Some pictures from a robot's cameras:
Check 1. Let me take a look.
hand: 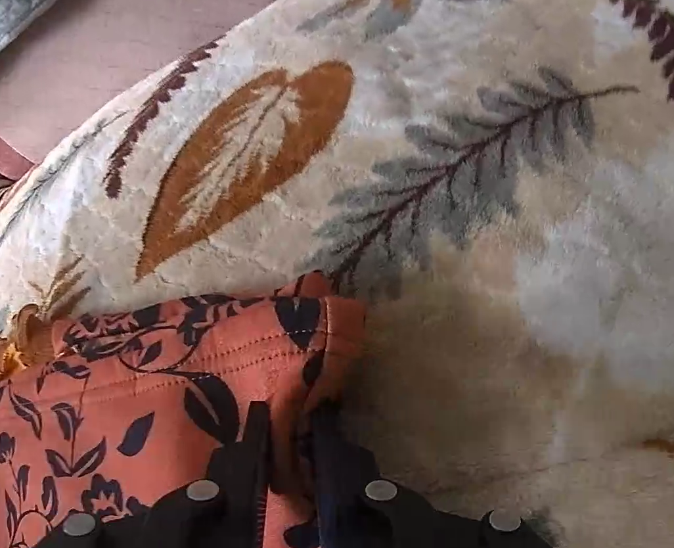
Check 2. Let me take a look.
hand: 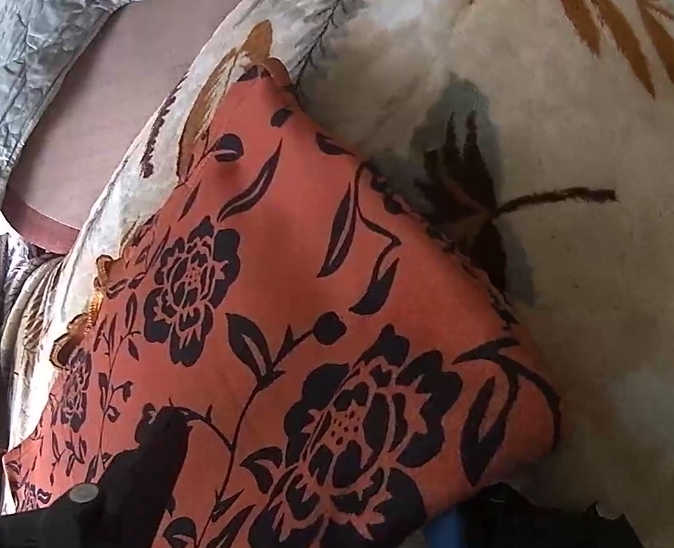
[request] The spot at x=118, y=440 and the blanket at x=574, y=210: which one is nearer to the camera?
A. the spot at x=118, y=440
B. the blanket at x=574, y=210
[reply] B
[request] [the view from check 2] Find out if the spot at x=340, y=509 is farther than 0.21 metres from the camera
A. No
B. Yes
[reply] A
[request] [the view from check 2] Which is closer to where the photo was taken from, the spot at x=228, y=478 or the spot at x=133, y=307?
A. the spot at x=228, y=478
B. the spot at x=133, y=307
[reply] A
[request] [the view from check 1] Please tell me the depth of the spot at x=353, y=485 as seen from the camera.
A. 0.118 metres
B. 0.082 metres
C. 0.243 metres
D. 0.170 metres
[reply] B
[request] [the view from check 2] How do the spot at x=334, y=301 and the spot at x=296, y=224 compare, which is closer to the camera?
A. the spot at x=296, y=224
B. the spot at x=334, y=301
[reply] B
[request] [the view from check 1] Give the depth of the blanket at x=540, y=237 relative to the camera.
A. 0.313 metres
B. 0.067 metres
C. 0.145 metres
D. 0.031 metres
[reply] C
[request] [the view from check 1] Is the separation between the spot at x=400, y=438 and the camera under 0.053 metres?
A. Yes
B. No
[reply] B
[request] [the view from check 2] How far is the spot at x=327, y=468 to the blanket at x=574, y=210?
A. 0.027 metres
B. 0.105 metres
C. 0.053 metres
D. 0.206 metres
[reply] B
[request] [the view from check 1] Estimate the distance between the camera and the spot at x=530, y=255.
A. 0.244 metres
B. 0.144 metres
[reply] B
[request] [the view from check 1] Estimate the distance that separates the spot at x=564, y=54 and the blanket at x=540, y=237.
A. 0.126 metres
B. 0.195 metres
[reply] A
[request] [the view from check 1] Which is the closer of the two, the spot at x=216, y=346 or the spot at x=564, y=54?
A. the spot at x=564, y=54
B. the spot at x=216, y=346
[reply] B
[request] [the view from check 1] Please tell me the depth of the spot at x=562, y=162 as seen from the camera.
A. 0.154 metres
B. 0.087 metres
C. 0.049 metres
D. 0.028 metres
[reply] A
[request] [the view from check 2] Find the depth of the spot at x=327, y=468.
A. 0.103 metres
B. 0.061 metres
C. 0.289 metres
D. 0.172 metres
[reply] A
